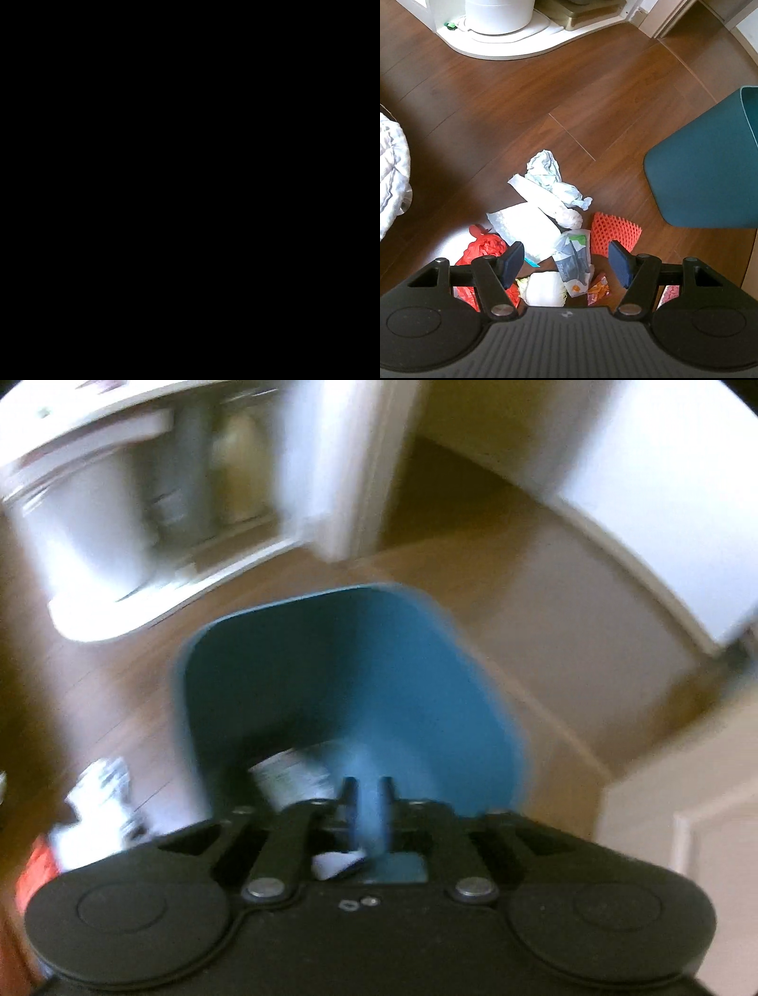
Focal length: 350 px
**Question:** Looking from the camera, how much further away is the spot at (163, 621) than the spot at (120, 488) in millimeters? Leave out the unit.
**Answer:** 209

**Question:** the spot at (545, 866) vs the spot at (216, 590), which is further away
**Answer:** spot at (216, 590)

**Question:** Tell me the distance from the viewpoint to the spot at (181, 572). [millimeters] Leave out the unit.
**Answer:** 694

**Question:** Which one is farther, camera-wise: the spot at (116, 755) or the spot at (478, 622)?
**Answer:** spot at (478, 622)

**Question:** Please estimate how far the spot at (181, 572) lies from the spot at (545, 866). [millimeters] Leave out the unit.
**Answer:** 876

